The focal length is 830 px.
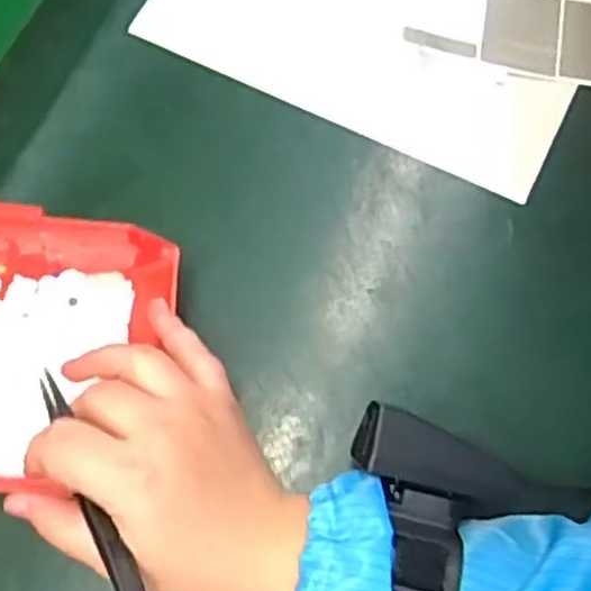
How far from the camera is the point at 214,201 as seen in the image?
457mm

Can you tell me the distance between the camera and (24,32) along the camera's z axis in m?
0.467

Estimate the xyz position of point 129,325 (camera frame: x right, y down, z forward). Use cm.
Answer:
(-8.3, 1.5, 41.8)

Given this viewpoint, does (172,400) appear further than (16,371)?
No

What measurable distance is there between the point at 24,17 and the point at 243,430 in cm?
27.8

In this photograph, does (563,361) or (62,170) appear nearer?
(563,361)

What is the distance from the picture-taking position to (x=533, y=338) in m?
0.415

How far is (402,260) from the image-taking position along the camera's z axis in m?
0.434

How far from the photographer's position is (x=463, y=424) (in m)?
0.412

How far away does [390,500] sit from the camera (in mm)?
358

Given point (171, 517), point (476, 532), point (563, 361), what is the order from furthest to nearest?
point (563, 361) > point (476, 532) > point (171, 517)

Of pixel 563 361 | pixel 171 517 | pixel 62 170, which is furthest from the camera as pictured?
pixel 62 170

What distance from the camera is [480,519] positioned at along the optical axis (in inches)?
14.49

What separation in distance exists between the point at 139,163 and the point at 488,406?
0.228m

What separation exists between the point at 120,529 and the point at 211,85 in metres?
0.256

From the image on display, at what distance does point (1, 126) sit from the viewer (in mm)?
453

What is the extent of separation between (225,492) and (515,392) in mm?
160

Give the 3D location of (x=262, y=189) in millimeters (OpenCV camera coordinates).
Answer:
(-18, -59, 459)

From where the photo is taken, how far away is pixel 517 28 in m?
0.465

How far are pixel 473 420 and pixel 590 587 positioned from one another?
4.21 inches

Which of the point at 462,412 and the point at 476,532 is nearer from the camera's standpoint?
the point at 476,532

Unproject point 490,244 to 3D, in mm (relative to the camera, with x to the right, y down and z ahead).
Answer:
(102, -27, 430)

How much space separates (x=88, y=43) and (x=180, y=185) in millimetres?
99
